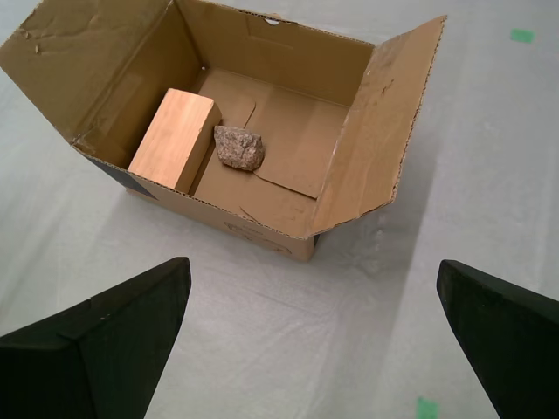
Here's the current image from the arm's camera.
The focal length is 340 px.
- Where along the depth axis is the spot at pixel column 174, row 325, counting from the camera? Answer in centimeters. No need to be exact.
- Around 9 cm
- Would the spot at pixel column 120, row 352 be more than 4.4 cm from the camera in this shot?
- Yes
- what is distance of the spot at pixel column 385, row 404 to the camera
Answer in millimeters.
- Around 312 mm
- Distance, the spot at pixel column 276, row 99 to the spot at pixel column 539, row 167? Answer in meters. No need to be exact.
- Around 0.32 m
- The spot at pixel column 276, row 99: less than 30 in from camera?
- Yes
